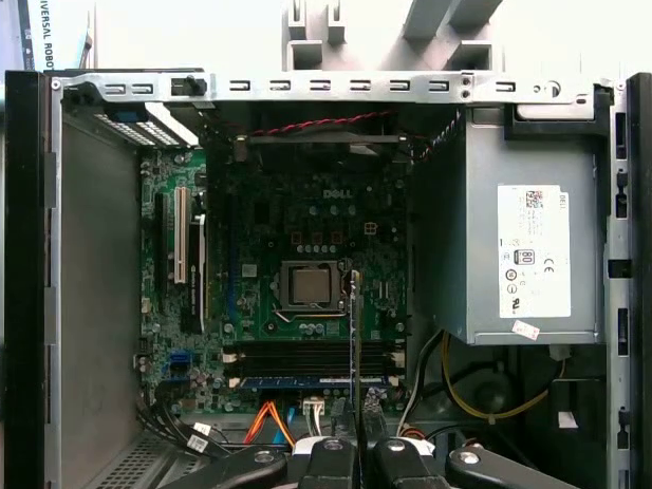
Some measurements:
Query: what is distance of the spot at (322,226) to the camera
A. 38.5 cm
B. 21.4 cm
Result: A
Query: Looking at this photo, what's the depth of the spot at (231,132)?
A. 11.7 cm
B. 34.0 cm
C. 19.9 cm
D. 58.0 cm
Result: B
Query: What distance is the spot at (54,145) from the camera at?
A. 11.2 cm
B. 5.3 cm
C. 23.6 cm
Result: C
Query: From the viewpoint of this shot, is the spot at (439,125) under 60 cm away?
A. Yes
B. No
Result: A
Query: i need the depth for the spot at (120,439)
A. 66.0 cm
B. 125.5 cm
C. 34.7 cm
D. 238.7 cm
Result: C
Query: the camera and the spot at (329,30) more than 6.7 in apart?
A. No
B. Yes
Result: B
